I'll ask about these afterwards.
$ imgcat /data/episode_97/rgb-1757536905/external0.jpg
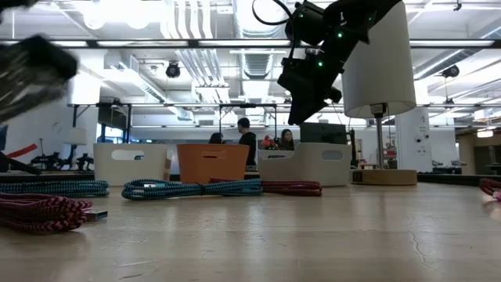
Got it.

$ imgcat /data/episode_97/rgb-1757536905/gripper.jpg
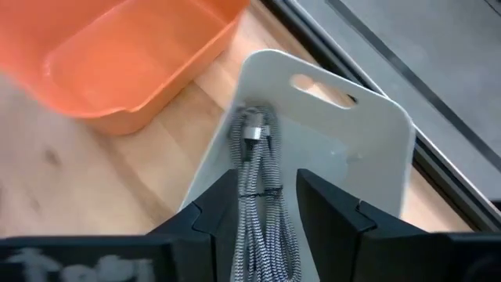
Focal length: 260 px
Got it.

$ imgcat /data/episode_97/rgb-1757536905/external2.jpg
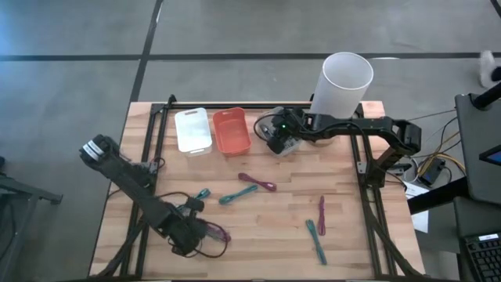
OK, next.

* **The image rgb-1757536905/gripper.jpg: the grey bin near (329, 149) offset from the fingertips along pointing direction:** 14 centimeters
